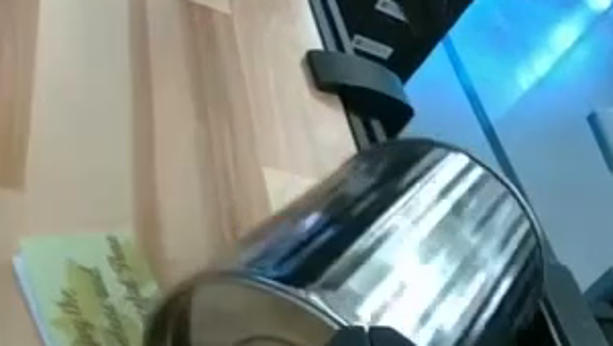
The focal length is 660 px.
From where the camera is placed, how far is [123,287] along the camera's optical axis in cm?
19.2

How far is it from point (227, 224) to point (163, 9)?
0.120 meters

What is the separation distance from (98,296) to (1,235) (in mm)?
32

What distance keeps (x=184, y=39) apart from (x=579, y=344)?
0.659 feet

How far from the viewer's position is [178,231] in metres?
0.218

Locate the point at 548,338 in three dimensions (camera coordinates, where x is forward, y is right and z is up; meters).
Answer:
(0.190, 0.072, -0.049)

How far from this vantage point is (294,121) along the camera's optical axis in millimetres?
293

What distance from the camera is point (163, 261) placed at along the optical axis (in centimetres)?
20.6

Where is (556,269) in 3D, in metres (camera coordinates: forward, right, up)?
(0.211, 0.081, -0.031)

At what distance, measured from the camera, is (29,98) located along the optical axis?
228 millimetres

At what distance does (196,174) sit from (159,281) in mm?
52

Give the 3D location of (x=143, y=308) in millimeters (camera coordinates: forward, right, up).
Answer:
(191, -48, -40)

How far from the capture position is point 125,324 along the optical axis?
0.184m

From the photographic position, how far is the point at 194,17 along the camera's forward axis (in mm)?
310

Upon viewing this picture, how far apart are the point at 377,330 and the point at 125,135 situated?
160 mm

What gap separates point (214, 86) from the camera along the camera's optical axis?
0.282m

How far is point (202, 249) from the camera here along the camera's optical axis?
218 millimetres
